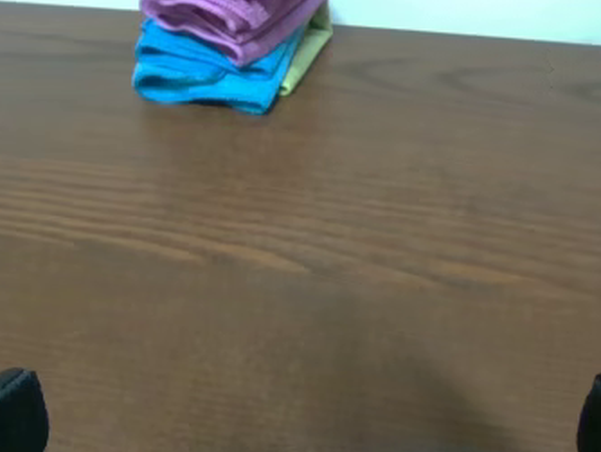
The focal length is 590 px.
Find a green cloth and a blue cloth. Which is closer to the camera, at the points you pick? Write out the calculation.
Green cloth: at (306, 60), depth: about 51.9 cm
Blue cloth: at (186, 74), depth: about 45.2 cm
Compare the depths: 45.2 < 51.9
Closer to the camera: blue cloth
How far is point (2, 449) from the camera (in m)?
0.084
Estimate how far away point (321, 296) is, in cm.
31.6
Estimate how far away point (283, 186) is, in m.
0.391
